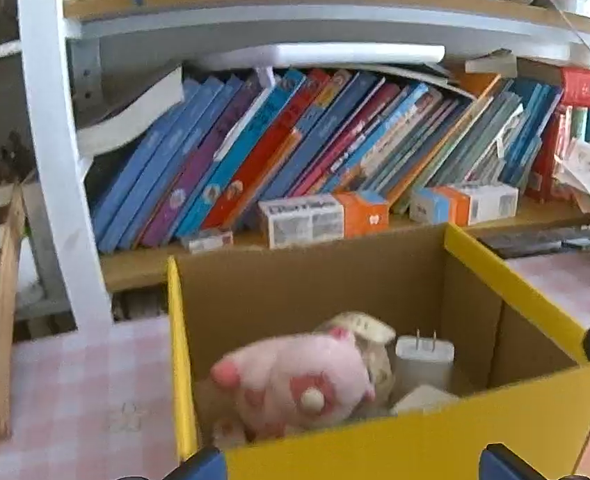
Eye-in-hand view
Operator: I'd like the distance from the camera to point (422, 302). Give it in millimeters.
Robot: It's roughly 448 millimeters from the lens.
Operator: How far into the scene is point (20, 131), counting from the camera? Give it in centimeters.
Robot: Close to 65.3 centimeters.
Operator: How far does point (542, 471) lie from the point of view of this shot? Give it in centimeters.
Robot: 26.6 centimeters from the camera.
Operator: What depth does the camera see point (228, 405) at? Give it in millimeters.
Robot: 350 millimeters or so.
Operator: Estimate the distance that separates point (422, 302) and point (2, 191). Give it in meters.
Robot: It's about 0.446 meters.
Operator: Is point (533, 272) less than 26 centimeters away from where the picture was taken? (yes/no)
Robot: No
